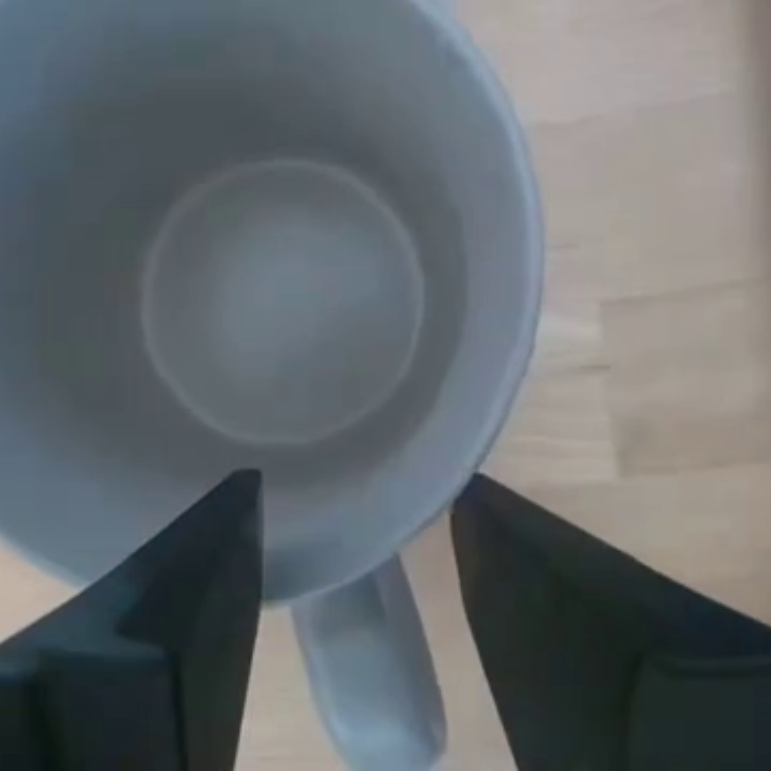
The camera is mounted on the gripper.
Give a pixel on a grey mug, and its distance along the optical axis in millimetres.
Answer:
(213, 303), 162 mm
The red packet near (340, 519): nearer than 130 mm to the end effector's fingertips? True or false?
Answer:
I can't find the red packet in this picture.
